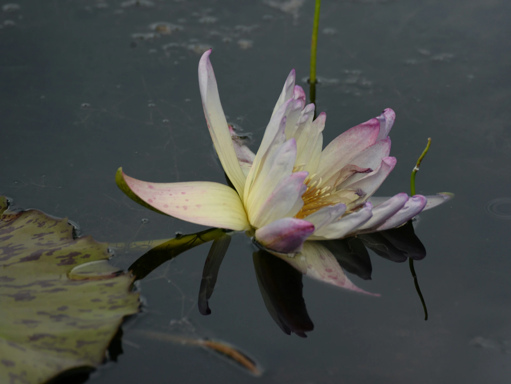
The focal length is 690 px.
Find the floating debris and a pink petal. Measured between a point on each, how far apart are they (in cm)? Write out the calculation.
Floating debris: pixel (211, 347), depth ≈ 26.6 cm
Pink petal: pixel (194, 202), depth ≈ 28.7 cm
Offset across the image ≈ 5.7 cm
Depth offset = 28.7 − 26.6 = 2.1 cm
Distance = √(offset across the image² + depth offset²) = √(5.7² + 2.1²) = 6.1 cm
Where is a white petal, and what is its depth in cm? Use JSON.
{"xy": [219, 123], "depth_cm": 29.6}
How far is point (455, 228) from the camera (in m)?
0.320
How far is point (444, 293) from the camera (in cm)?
29.3
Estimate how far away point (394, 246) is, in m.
0.310
